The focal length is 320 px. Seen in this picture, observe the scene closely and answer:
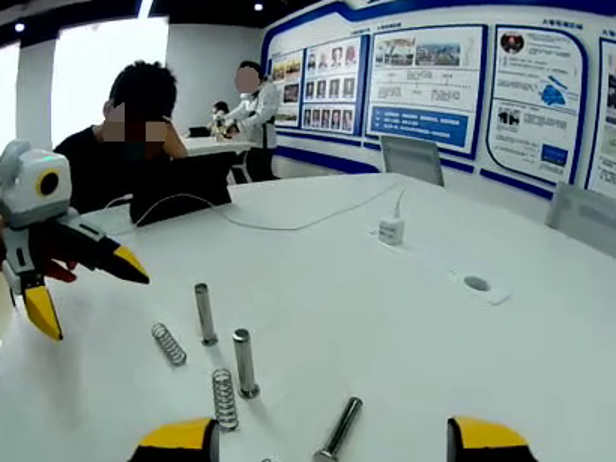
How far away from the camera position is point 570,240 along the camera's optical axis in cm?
65.1

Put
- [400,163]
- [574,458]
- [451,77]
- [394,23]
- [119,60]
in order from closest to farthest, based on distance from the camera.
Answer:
1. [574,458]
2. [400,163]
3. [451,77]
4. [394,23]
5. [119,60]

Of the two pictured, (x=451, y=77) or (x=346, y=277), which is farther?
(x=451, y=77)

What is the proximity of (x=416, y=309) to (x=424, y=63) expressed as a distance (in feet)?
8.281

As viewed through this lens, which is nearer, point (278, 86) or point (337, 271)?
point (337, 271)

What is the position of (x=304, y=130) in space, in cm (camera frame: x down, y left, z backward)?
(-126.4, 6.1, -383.4)

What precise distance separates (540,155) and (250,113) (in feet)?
7.278

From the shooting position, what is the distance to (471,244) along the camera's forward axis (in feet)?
1.766

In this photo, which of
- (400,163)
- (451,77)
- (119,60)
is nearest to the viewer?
(400,163)

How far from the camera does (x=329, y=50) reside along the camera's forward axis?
3.168 m

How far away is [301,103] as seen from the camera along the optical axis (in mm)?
3792

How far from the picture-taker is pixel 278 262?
1.414 ft

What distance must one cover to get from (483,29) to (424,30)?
0.550 m

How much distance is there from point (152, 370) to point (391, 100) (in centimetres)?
283.7

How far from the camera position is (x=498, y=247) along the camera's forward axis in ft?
1.754

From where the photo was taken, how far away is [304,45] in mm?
3540

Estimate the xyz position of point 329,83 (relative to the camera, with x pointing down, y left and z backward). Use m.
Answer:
(-1.658, -0.213, -3.277)

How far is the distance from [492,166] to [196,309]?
219.9 cm

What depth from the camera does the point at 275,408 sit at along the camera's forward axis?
203mm

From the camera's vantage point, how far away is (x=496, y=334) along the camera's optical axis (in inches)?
11.22

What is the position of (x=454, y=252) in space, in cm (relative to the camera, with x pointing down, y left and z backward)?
(3.1, -24.9, -49.9)

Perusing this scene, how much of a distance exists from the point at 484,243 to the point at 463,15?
224.5 centimetres
